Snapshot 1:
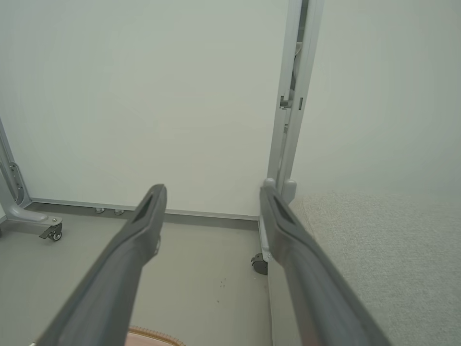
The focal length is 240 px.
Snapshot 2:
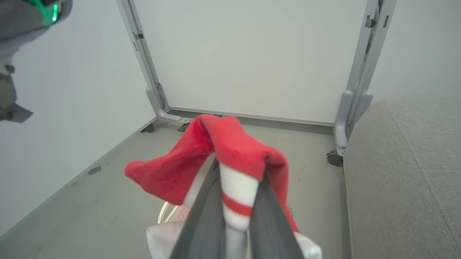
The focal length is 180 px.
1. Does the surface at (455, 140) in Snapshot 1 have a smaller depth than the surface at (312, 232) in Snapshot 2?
no
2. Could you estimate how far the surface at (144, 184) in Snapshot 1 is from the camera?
0.831 m
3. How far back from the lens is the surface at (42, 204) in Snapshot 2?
0.607 m
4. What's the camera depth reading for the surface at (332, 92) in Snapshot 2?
0.725 m
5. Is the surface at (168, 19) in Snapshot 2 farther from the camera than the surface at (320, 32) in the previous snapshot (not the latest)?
yes
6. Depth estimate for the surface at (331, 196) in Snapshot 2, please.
0.583 m
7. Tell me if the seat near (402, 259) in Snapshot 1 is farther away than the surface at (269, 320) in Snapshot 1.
no
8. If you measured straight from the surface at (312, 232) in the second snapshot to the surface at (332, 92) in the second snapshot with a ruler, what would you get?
0.538 m
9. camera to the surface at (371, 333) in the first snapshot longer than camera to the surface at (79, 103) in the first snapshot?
no
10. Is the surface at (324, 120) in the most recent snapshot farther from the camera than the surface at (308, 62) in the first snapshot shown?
yes
